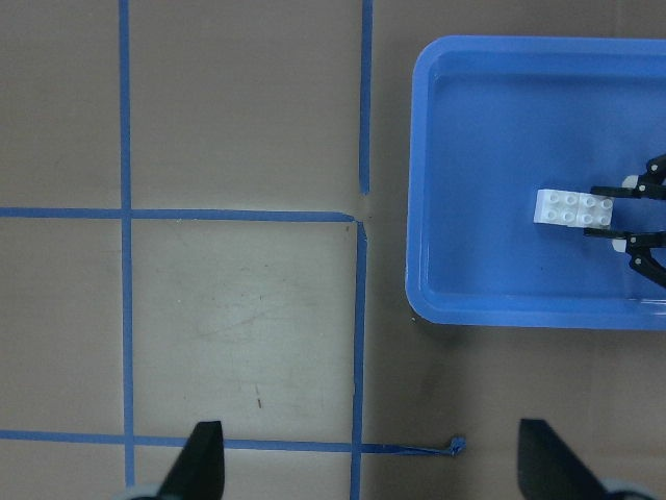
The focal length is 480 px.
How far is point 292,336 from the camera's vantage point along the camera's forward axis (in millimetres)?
496

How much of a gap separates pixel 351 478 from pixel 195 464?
433 mm

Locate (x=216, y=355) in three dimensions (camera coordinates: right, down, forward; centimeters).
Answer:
(-12.3, 10.7, 50.1)

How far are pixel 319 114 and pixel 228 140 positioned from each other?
0.312ft

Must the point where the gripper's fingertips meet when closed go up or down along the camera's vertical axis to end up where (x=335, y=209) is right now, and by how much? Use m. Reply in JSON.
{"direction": "up", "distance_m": 0.100}

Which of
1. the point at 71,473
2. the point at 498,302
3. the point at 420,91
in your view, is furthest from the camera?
the point at 71,473

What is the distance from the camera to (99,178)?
1.607 ft

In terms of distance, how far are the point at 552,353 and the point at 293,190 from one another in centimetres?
30.8

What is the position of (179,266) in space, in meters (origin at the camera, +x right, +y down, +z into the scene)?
(-0.160, 0.014, 0.494)

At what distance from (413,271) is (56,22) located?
0.430 m

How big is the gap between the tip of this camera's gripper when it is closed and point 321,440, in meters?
0.372

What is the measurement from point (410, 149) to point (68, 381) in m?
0.425

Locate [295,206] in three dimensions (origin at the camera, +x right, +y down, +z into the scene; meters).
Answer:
(-0.041, -0.046, 0.486)

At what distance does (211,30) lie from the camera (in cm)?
47.5

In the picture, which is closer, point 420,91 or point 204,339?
point 420,91

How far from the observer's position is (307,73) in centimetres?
47.5

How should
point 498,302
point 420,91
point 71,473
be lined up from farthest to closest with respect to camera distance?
1. point 71,473
2. point 498,302
3. point 420,91

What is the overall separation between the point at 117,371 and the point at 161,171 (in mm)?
214

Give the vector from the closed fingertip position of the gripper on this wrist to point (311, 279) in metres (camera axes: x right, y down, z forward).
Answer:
(-0.037, -0.029, 0.330)

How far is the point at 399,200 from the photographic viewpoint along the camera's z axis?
1.579ft

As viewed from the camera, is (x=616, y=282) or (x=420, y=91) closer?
(x=420, y=91)

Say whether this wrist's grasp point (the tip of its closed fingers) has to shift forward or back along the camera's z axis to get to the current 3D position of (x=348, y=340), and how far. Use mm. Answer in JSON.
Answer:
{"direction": "forward", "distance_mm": 334}

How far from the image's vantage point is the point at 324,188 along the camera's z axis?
19.01 inches

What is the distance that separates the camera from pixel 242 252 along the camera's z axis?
0.491 meters

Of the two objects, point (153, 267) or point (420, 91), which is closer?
point (420, 91)

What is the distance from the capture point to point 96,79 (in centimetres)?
48.2

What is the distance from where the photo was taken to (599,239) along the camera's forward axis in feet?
1.562
